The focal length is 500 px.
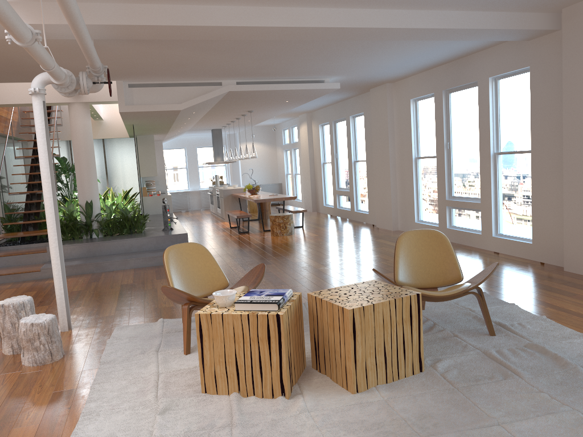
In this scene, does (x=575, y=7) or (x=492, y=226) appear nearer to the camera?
(x=575, y=7)

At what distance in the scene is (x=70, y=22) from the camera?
327cm

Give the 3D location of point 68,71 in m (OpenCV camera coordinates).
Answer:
(-2.02, -1.33, 4.58)

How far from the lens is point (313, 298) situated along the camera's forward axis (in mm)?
3270

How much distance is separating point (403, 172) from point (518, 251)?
307 centimetres

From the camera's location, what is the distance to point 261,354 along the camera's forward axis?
9.71 ft

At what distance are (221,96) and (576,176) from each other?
16.9 feet

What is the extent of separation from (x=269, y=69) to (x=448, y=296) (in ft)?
15.1

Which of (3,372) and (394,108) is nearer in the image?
(3,372)

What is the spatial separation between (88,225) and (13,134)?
3.44 m

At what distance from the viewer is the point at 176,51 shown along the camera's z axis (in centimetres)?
566

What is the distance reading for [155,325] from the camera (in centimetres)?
454

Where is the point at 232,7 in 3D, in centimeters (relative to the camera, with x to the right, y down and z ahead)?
(-53, -187, 449)

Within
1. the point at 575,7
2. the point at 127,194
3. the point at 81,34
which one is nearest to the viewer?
the point at 81,34

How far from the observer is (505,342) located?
3619 millimetres

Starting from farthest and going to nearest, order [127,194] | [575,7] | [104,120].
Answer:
[104,120], [127,194], [575,7]

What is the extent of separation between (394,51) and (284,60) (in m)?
1.40

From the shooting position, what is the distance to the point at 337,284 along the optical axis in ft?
18.6

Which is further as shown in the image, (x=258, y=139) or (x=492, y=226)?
(x=258, y=139)

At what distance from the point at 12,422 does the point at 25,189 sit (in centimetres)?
942

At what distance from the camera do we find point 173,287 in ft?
13.6

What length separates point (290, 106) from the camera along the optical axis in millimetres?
10173

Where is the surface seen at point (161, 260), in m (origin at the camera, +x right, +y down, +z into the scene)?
(-1.92, 0.62, 7.49)
